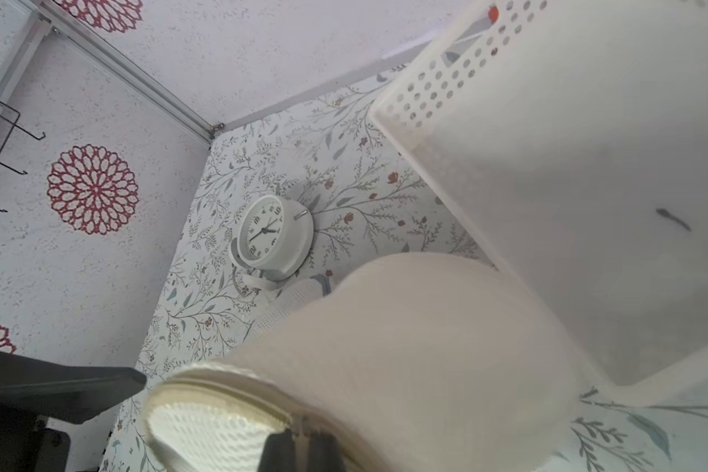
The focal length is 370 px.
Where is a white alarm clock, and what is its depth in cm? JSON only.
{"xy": [269, 247], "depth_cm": 51.7}
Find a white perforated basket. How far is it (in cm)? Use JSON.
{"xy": [615, 125], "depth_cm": 32.5}
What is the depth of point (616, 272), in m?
0.288
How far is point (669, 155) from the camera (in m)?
0.292
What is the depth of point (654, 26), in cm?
33.1
